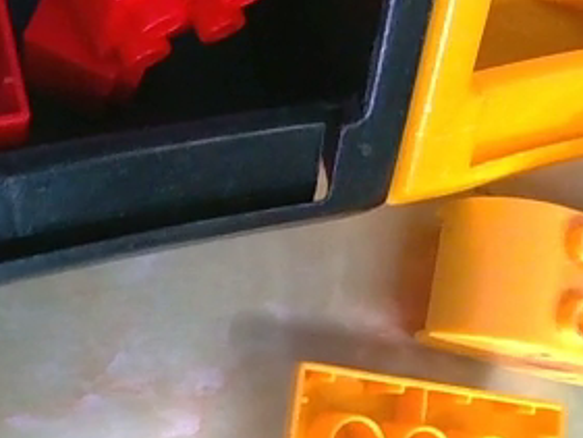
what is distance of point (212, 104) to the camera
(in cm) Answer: Somewhere near 19.2 cm.
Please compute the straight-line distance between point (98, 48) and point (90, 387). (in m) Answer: ~0.075 m
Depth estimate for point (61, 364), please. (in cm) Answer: 17.6 cm from the camera.
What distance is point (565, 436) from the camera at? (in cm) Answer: Maybe 21.5 cm.
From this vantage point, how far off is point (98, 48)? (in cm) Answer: It's roughly 14.9 cm from the lens.
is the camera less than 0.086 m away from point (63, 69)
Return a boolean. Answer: False
